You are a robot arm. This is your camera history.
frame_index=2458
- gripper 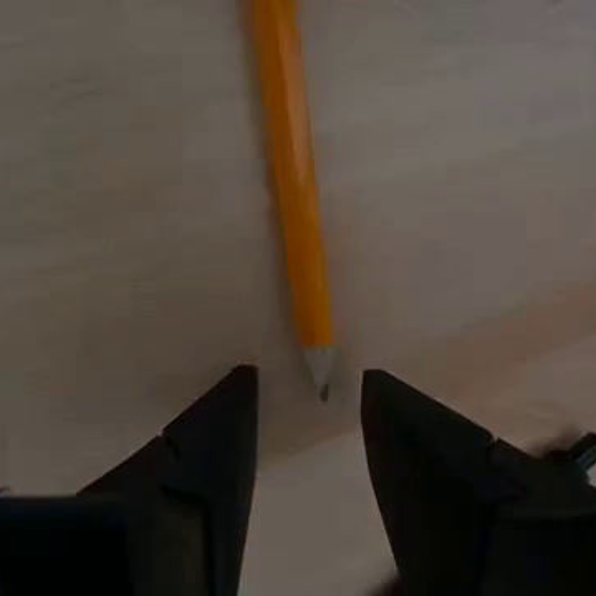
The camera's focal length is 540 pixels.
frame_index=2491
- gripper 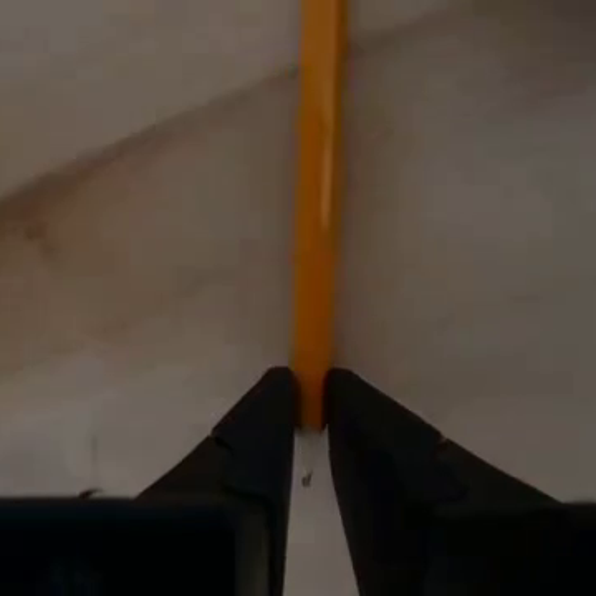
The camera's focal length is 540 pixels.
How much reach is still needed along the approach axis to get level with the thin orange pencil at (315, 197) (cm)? About 0.7 centimetres along the axis.
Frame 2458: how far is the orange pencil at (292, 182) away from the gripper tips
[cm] My estimate: 4.4 centimetres.
